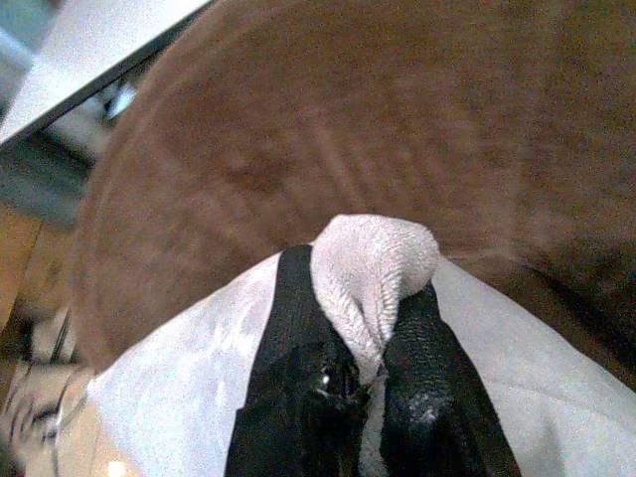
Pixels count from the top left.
Of point x=579, y=421 and point x=615, y=281, the one in front from the camera's view is point x=579, y=421.
Looking through the camera, point x=311, y=51 is about 15.8 inches away.
Between point x=148, y=167 and point x=511, y=140, the one that comes first in depth is point x=511, y=140.
